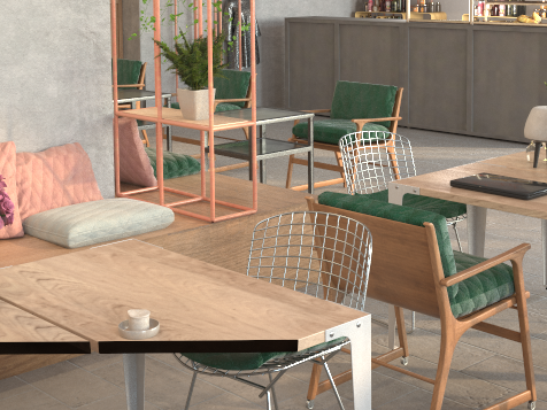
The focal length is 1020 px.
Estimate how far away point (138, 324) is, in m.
2.788
